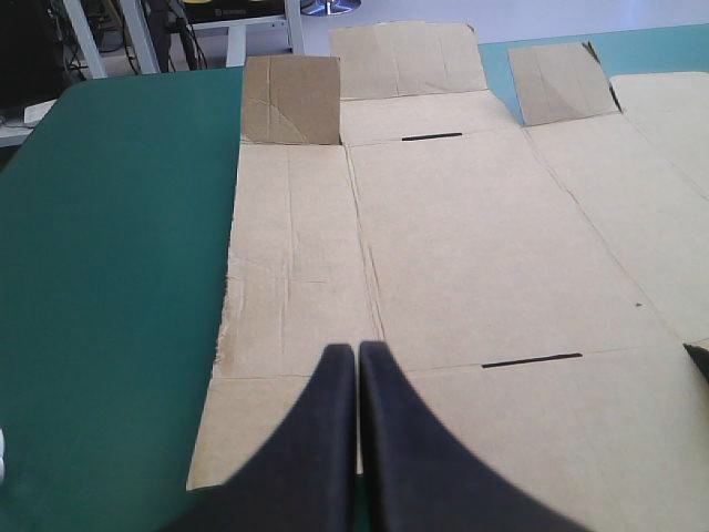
(1) How far does the camera sit from pixel (656, 198) in centimetres? Tell me briefly.
Solution: Somewhere near 42.6 centimetres.
(2) what is distance of the flat brown cut-board box @ (486, 254) to the camera
Report lengths in centimetres. Answer in a sentence.
Solution: The flat brown cut-board box @ (486, 254) sits about 38.0 centimetres away.
(3) Which one is farther, camera-wise: pixel (232, 21) or pixel (406, 476)? Answer in a sentence.
Solution: I'd go with pixel (232, 21).
(4) For the log: distance between pixel (534, 266) and the flat brown cut-board box @ (486, 254) in centimetres? Tell me briefly.
Solution: Straight line: 3.2 centimetres.
